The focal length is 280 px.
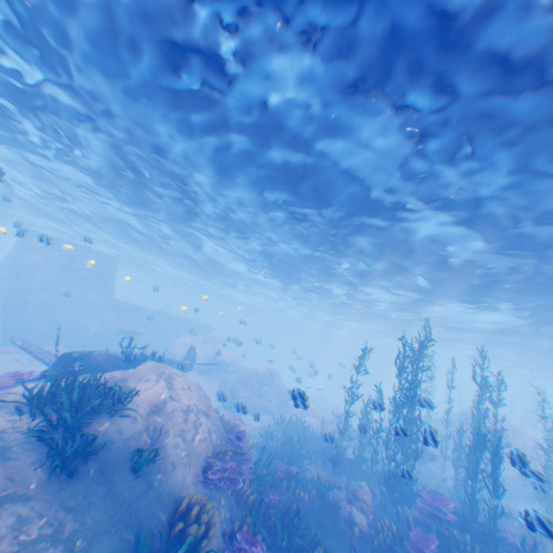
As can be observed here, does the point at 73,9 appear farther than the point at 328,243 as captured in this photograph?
No

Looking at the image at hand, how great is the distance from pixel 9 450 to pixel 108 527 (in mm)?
2776

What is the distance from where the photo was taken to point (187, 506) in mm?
7180

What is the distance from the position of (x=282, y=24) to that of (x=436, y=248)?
483 inches

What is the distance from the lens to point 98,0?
7.07 m

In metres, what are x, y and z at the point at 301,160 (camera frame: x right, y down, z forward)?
(0.99, -4.52, 10.75)

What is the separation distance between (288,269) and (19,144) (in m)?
19.5

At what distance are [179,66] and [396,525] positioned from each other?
1659 cm

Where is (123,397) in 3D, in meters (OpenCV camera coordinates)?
(-4.80, 3.82, 8.71)

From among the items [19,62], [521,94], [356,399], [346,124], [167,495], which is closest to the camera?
[521,94]

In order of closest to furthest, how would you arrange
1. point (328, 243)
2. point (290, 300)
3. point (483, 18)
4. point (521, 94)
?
1. point (483, 18)
2. point (521, 94)
3. point (328, 243)
4. point (290, 300)

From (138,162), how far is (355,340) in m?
60.0

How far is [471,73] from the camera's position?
6398mm

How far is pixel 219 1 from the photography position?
20.9 ft

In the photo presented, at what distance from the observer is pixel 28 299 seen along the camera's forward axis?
82.8 ft

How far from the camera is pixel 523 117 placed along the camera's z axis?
7027 mm

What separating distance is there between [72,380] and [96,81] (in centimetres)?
1009

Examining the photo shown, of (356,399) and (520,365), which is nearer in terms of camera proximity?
(520,365)

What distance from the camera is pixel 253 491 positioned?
370 inches

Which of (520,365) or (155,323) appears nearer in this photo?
(155,323)

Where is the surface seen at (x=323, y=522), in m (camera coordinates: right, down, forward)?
(1.66, 8.68, 9.77)

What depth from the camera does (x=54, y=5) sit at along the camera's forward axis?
7.50 metres

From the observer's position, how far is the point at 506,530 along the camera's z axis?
1266 centimetres
